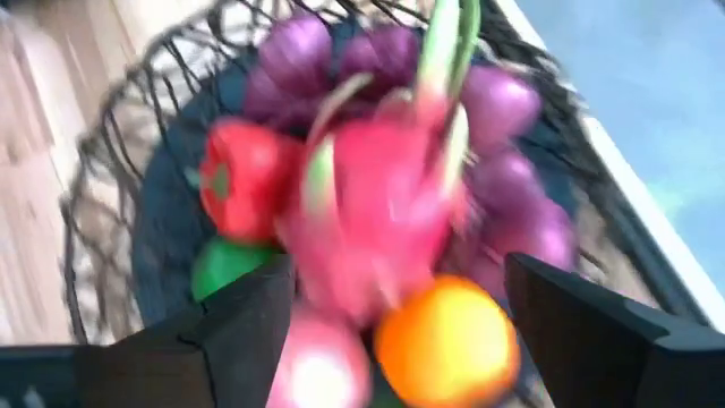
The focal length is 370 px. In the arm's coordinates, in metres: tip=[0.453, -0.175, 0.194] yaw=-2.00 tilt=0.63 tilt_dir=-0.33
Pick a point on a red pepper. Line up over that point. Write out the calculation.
Red pepper: at (247, 169)
Going straight down, the gripper lands at: (401, 279)
Gap right in the image ≈ -0.085 m
Gap up in the image ≈ 0.061 m
Image right, in the arm's axes = (cos(yaw), sin(yaw)) = (cos(-2.00), sin(-2.00)) = (-0.416, -0.909)
Image up, in the arm's axes = (-sin(yaw), cos(yaw)) = (0.909, -0.416)
Move = gap right × image right + gap up × image up = -0.085 × (-0.416, -0.909) + 0.061 × (0.909, -0.416) = (0.091, 0.052) m
New position = tip + move = (0.453, -0.175) + (0.091, 0.052) = (0.544, -0.123) m
Length of the move = √(0.091² + 0.052²) = 0.105 m
Lined up before moving (within 0.02 m)? 0.105 ≥ 0.02, so no
